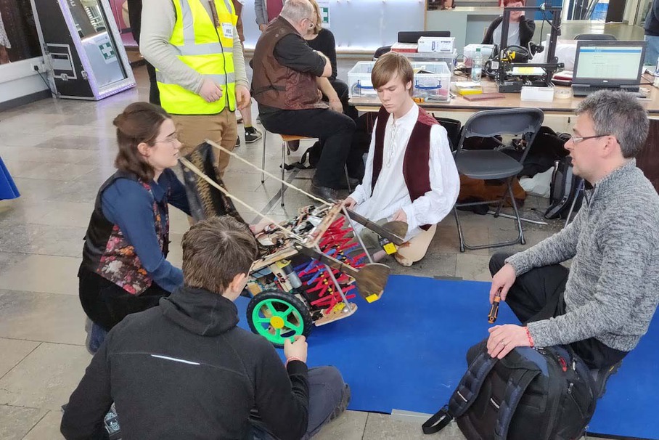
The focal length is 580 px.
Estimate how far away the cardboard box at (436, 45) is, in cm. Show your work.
Endpoints: (417, 44), (454, 45)
Actual size ≈ 29.3 cm
Apparent size = √((454 - 417)² + (45 - 44)²) = 37 px
Distance = focal length · actual size / apparent size = 580 · 29.3 / 37 = 459.3 cm
